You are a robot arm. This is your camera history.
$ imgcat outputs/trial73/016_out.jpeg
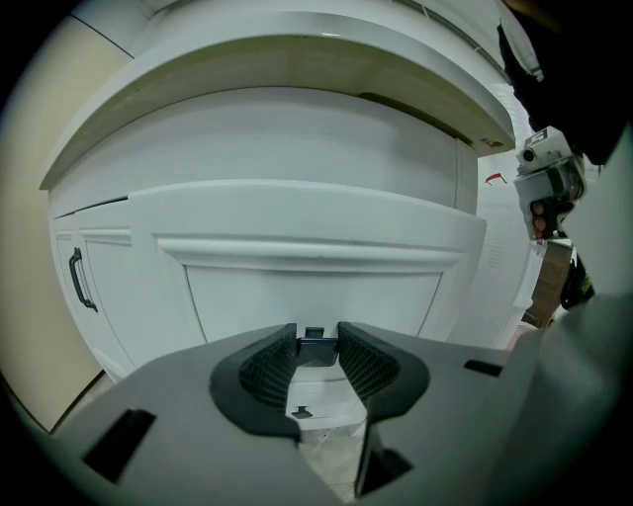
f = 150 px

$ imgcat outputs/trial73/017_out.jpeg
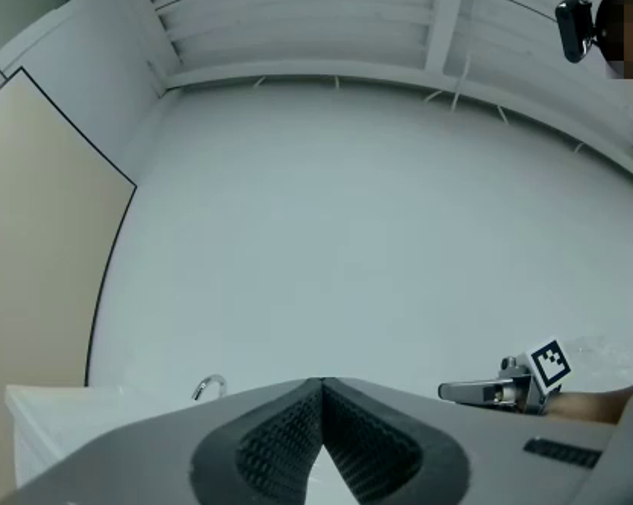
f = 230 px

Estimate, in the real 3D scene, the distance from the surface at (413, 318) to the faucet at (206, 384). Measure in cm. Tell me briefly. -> About 70.1 centimeters.
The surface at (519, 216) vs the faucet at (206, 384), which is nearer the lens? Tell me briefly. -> The nearer one is the faucet at (206, 384).
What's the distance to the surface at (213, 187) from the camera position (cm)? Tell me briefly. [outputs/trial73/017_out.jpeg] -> That's 107.3 centimeters.
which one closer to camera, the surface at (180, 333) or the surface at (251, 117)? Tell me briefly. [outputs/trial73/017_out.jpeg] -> The closer one is the surface at (180, 333).
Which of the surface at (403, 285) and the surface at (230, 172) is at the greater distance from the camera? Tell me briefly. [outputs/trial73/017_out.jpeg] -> The surface at (230, 172) is the farther one.
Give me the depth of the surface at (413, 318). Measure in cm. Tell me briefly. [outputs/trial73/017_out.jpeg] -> It's roughly 75.0 centimeters from the lens.
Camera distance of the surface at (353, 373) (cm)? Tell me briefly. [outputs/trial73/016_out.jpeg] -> About 7.9 centimeters from the camera.
